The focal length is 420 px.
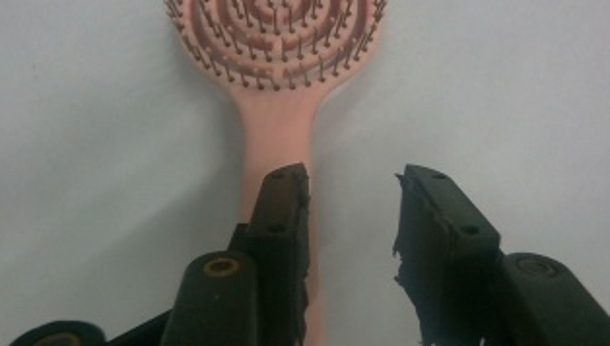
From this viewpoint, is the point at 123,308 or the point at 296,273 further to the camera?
the point at 123,308

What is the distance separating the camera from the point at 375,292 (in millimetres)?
145

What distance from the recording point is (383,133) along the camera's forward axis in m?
0.150

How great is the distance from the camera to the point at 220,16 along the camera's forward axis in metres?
0.138

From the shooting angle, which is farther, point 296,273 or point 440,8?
point 440,8

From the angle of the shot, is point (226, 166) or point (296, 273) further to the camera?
point (226, 166)

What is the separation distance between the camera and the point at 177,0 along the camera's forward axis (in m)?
0.143

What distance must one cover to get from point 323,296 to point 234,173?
0.052m

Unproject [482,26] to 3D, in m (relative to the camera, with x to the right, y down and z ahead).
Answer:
(0.065, -0.054, 0.154)

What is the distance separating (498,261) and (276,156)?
6.5 cm

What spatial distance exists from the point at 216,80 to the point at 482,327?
0.333 ft

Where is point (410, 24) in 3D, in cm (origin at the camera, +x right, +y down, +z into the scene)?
(3.9, -5.4, 15.4)

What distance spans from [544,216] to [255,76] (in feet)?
0.368

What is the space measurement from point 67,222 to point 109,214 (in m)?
0.015

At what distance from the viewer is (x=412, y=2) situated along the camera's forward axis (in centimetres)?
15.5

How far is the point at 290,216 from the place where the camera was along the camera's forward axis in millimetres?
82

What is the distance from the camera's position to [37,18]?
15.2 centimetres

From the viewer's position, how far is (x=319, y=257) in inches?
5.73

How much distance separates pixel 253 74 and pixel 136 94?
0.151 feet

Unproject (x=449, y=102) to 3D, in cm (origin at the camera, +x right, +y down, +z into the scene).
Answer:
(5.2, -2.6, 15.1)

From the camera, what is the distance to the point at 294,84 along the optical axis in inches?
5.19
